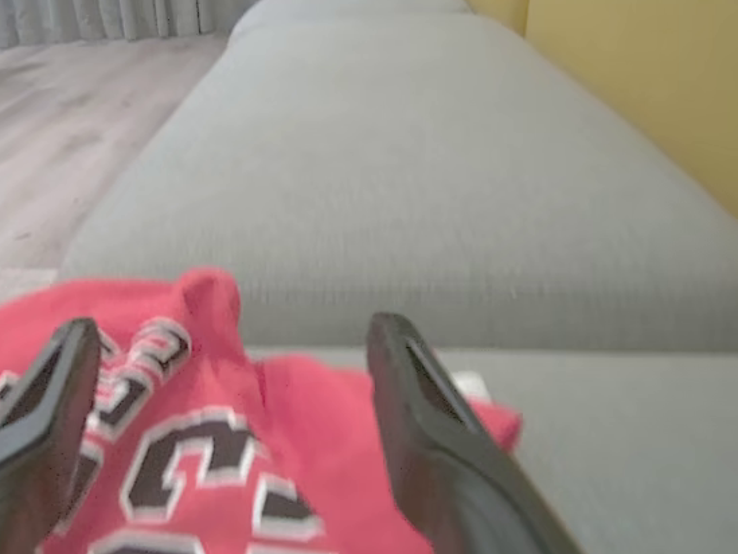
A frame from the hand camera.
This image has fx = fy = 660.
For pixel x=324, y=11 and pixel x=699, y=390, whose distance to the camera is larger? pixel x=324, y=11
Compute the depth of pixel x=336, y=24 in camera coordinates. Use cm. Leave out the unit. 126.6
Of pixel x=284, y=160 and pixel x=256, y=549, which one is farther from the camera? pixel x=284, y=160
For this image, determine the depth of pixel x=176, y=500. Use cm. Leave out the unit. 20.6
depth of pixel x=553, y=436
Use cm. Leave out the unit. 29.2
